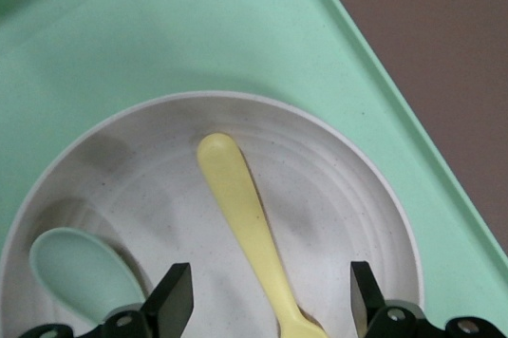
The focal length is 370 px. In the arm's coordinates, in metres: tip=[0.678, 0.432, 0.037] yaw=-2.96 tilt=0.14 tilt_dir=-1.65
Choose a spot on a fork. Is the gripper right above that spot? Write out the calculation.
Fork: at (260, 244)
Where the gripper would land: (272, 262)
Error right in the picture: about -0.006 m
Error up in the picture: about 0.010 m
Picture right, in the arm's axes = (cos(yaw), sin(yaw)) = (cos(-2.96), sin(-2.96)) = (-0.984, -0.181)
Picture up, in the arm's axes = (-sin(yaw), cos(yaw)) = (0.181, -0.984)
Move = error right * picture right + error up * picture up = -0.006 * (-0.984, -0.181) + 0.010 * (0.181, -0.984) = (0.008, -0.009) m
Goal = tip + move = (0.678, 0.432) + (0.008, -0.009) = (0.686, 0.423) m
Distance to move = sqrt(0.008^2 + (-0.009)^2) = 0.012 m
Lined up (within 0.02 m)? 0.012 < 0.02, so yes
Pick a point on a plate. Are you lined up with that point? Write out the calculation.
Plate: at (369, 202)
Where the gripper would land: (272, 262)
Error right in the picture: about 0.051 m
Error up in the picture: about 0.030 m
Picture right, in the arm's axes = (cos(yaw), sin(yaw)) = (cos(-2.96), sin(-2.96)) = (-0.984, -0.181)
Picture up, in the arm's axes = (-sin(yaw), cos(yaw)) = (0.181, -0.984)
Move = error right * picture right + error up * picture up = 0.051 * (-0.984, -0.181) + 0.030 * (0.181, -0.984) = (-0.045, -0.039) m
Goal = tip + move = (0.678, 0.432) + (-0.045, -0.039) = (0.633, 0.393) m
Distance to move = sqrt((-0.045)^2 + (-0.039)^2) = 0.060 m
Lined up (within 0.02 m)? 0.060 >= 0.02, so no
